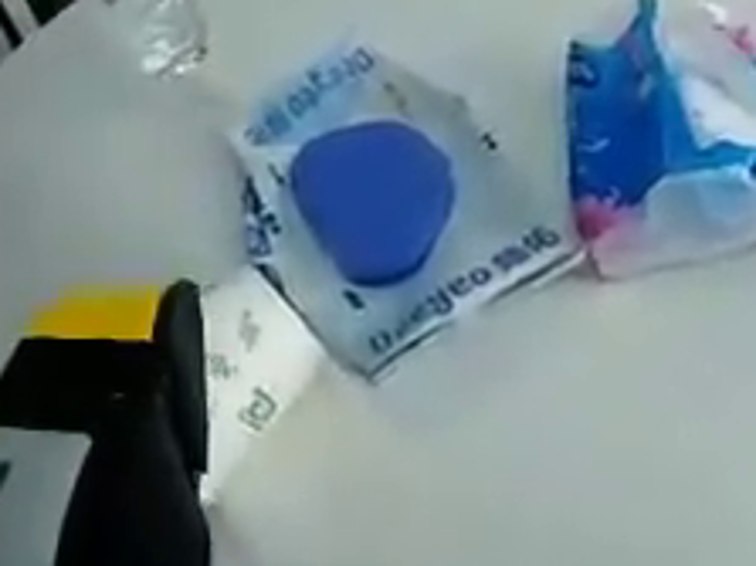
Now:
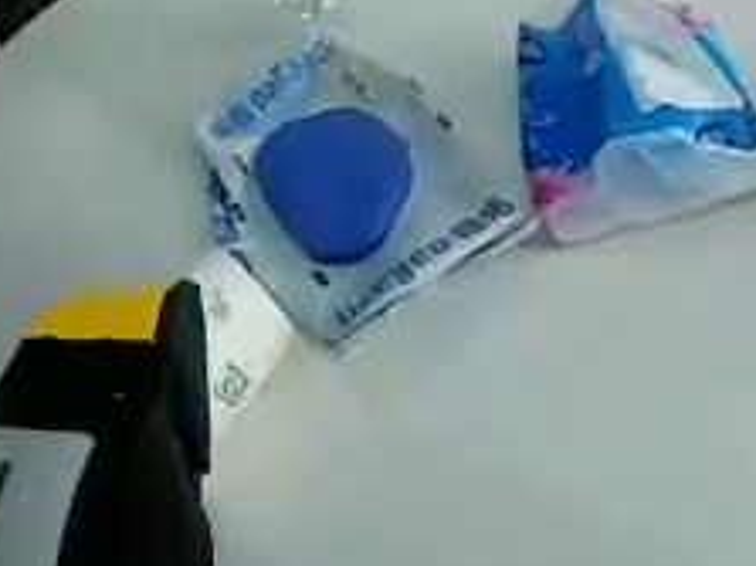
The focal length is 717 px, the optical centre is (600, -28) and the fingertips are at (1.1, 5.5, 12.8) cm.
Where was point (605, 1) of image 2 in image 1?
[663, 25]
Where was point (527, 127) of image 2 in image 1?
[575, 152]
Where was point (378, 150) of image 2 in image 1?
[419, 168]
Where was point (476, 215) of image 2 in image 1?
[519, 244]
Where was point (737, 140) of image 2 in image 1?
out of view
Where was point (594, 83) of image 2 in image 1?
[648, 109]
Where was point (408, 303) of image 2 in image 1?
[446, 333]
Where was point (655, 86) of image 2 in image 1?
[713, 120]
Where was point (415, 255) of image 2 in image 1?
[454, 284]
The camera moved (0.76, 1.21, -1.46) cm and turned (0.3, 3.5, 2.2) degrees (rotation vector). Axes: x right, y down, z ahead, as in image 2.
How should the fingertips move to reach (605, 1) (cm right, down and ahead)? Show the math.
Match in image 1: (663, 25)
Lens distortion: small
Without the rotation = (663, 25) rotated by (-0.3, -3.5, -2.2) degrees = (621, 27)
Shift in y = 27 - 1 = 26 px
Pixels from centre = 27 - (-28) = 55 px
Depth = (focal length * move down - pixels from centre * move ahead) / shift = (717 * 1.21 - 55 * (-1.46)) / 26 = (867.57 - (-80.3)) / 26 = 947.87 / 26 = 36.5 cm
Right of the camera = (x - centre x) * depth / focal length = (605 - 600) * 36.5 / 717 = 0.3 cm
Down from the camera = (y - centre y) * depth / focal length = (1 - (-28)) * 36.5 / 717 = 1.5 cm
From the fingertips = (right, down, depth) - fingertips = (0.3, 1.5, 36.5) - (1.1, 5.5, 12.8) = (-0.8, -4.0, 23.7) cm
Between the fingers? no
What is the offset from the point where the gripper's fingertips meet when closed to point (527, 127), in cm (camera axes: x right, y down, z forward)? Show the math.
Match in image 1: (575, 152)
Lens distortion: too large to triangulate
Estimated depth ~ 35.0 cm
Right of the camera = (x - centre x) * depth / focal length = (527 - 600) * 35.0 / 717 = -3.6 cm
Down from the camera = (y - centre y) * depth / focal length = (127 - (-28)) * 35.0 / 717 = 7.6 cm
From the fingertips = (right, down, depth) - fingertips = (-3.6, 7.6, 35.0) - (1.1, 5.5, 12.8) = (-4.7, 2.1, 22.2) cm
Between the fingers? no
